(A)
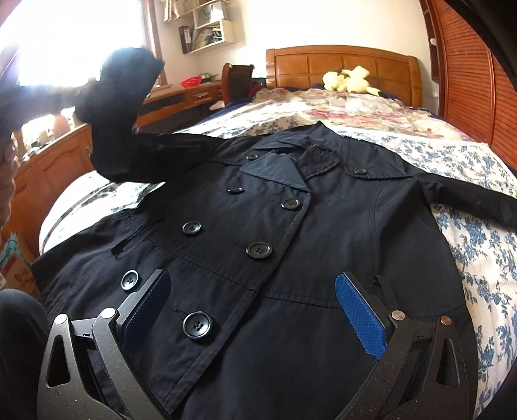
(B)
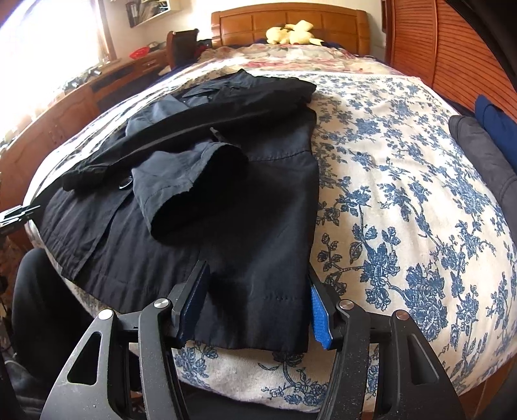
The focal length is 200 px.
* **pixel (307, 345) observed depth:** 8.9 centimeters
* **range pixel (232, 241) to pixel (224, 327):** 5.8 centimeters
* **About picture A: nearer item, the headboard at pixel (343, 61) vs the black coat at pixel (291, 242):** The black coat
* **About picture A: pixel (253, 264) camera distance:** 17.3 centimeters
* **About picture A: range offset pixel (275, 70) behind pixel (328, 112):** 67.0 centimeters
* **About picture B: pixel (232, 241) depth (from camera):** 13.6 centimeters
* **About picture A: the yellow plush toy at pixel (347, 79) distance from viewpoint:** 117.3 centimeters
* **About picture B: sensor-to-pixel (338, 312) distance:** 6.9 centimeters
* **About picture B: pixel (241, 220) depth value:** 14.6 centimeters
